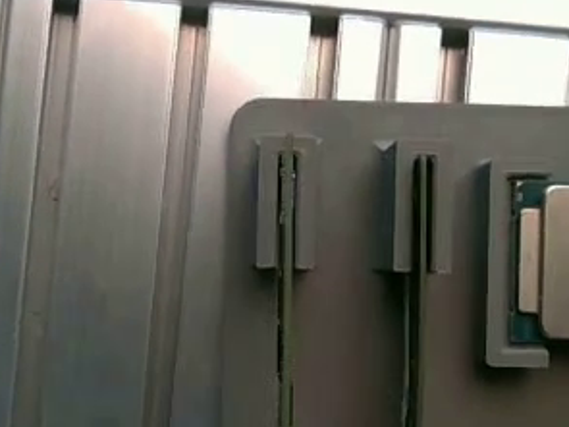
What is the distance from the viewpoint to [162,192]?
0.757 ft

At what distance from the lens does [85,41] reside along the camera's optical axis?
232 mm

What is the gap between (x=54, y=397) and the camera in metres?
0.225

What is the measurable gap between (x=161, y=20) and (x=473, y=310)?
12.8 cm

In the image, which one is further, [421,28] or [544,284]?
[421,28]

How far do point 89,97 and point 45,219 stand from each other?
4.0 cm

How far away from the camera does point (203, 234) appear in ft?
0.751

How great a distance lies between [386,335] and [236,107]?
0.268 feet

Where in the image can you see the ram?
(284,348)

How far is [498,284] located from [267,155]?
74mm

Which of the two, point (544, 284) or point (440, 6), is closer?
point (544, 284)

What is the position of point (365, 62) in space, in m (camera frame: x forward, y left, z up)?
(0.235, -0.025, 0.046)

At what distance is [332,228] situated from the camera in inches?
8.88

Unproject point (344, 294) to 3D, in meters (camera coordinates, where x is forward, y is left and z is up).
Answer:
(0.224, -0.017, -0.024)

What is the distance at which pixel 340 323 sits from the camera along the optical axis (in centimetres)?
22.4

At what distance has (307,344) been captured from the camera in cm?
22.3

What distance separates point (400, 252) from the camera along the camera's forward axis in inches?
7.99
